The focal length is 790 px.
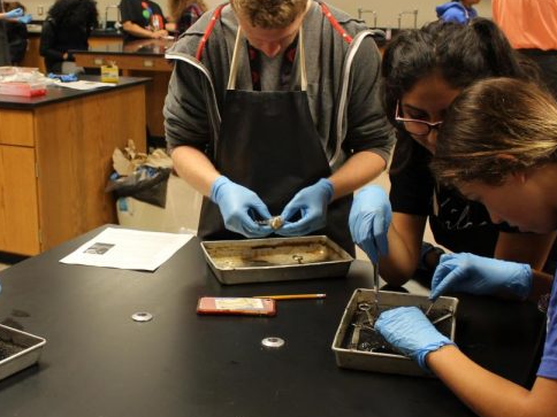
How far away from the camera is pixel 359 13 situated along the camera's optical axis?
803 centimetres

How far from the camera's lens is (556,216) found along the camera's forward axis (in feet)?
4.24

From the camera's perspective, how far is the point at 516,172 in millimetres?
1223

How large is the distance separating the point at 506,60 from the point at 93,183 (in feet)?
9.18

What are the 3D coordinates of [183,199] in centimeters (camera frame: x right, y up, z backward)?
(-48, 5, -398)

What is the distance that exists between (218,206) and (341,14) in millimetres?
581

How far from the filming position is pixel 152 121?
20.3ft

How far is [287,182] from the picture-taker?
201 centimetres

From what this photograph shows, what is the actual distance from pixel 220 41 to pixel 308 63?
0.75 ft

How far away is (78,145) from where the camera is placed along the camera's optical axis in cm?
392

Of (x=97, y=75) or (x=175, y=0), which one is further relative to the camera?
(x=175, y=0)

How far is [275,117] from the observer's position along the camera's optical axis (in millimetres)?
1961

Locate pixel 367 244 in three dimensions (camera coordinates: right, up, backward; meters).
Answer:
(0.18, -0.07, -1.65)

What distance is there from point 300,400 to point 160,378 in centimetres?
23

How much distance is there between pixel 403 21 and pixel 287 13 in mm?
6402

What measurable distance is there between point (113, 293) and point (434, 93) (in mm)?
772

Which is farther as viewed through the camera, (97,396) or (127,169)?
(127,169)

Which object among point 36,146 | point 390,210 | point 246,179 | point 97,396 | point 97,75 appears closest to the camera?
point 97,396

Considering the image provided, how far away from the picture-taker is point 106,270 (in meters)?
1.75

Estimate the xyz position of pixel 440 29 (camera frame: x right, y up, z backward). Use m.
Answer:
(0.33, 0.37, -1.67)

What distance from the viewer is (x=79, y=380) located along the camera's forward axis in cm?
125

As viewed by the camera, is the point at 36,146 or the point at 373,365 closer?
the point at 373,365

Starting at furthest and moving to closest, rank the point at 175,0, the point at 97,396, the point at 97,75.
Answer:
the point at 175,0, the point at 97,75, the point at 97,396
